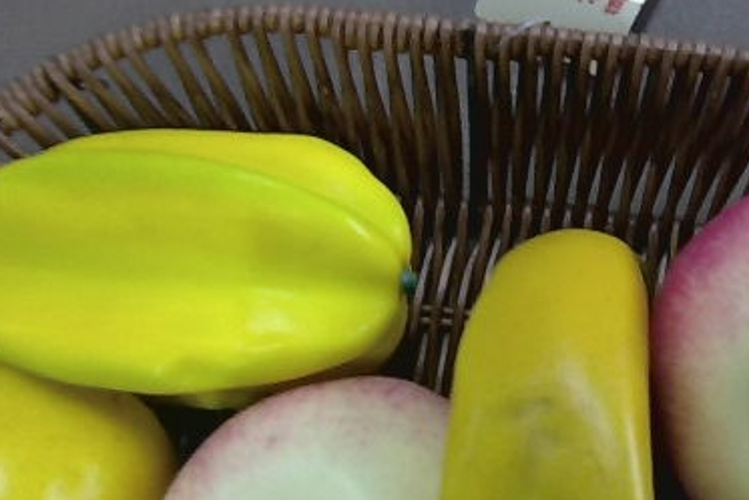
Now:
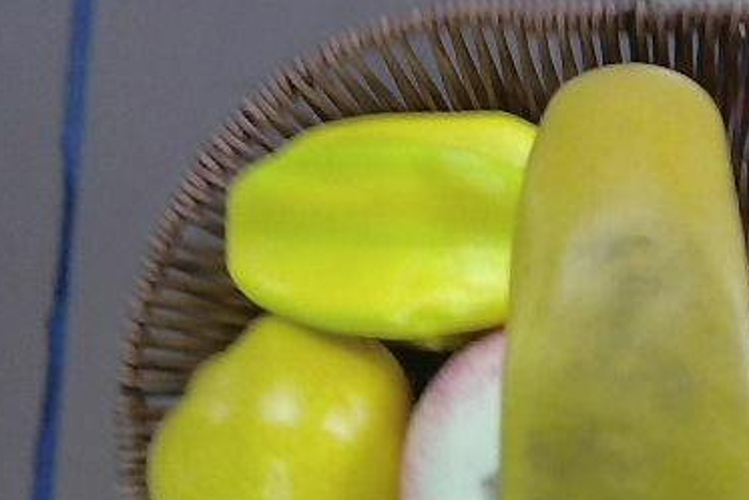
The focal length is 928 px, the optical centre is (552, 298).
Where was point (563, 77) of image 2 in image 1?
[389, 104]
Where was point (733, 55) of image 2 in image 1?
[583, 91]
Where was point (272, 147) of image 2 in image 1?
[20, 156]
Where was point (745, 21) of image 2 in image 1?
[597, 55]
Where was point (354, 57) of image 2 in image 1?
[135, 59]
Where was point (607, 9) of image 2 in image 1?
[443, 30]
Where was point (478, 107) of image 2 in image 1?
[287, 127]
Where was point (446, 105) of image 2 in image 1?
[247, 122]
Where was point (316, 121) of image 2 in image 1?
[82, 130]
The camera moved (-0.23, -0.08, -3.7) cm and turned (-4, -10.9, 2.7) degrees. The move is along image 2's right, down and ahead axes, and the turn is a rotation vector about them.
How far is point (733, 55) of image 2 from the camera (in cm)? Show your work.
Match in image 1: (583, 91)
Lens distortion: small
Corrected for the turn = (583, 91) rotated by (4, 10.9, -2.7) degrees = (753, 10)
Parallax in y = 10 − 55 = -45 px
Pixels from centre = 10 − 298 = -288 px
Depth = (focal length × move down − pixels from centre × move ahead) / parallax = (928 × (-0.08) − (-288) × (-3.7)) / (-45) = (-74.24 − 1065.6) / (-45) = -1139.84 / (-45) = 25.3 cm
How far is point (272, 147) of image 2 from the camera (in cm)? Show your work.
Match in image 1: (20, 156)
Lens distortion: small
Corrected for the turn = (20, 156) rotated by (4, 10.9, -2.7) degrees = (222, 123)
Parallax in x = 222 − 272 = -50 px
Pixels from centre = 222 − 552 = -330 px
Depth = (focal length × move right − pixels from centre × move ahead) / parallax = (928 × (-0.23) − (-330) × (-3.7)) / (-50) = (-213.44 − 1221) / (-50) = -1434.44 / (-50) = 28.7 cm
